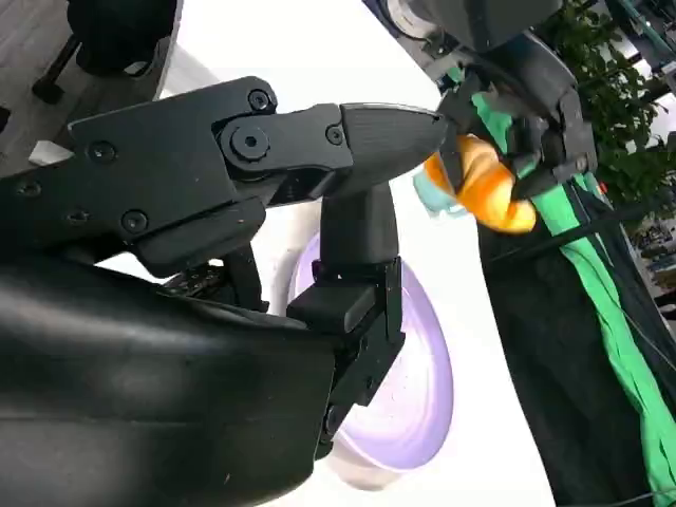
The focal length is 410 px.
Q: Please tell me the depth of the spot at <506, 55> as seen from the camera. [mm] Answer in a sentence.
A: The spot at <506, 55> is at a depth of 246 mm.
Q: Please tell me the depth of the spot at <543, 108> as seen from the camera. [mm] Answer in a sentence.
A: The spot at <543, 108> is at a depth of 253 mm.
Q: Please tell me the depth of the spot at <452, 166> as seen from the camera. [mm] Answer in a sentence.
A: The spot at <452, 166> is at a depth of 279 mm.
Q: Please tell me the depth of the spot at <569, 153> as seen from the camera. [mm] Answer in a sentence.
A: The spot at <569, 153> is at a depth of 263 mm.
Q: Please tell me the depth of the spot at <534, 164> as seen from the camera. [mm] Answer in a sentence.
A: The spot at <534, 164> is at a depth of 275 mm.
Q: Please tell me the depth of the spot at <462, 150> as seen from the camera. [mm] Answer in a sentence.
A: The spot at <462, 150> is at a depth of 282 mm.
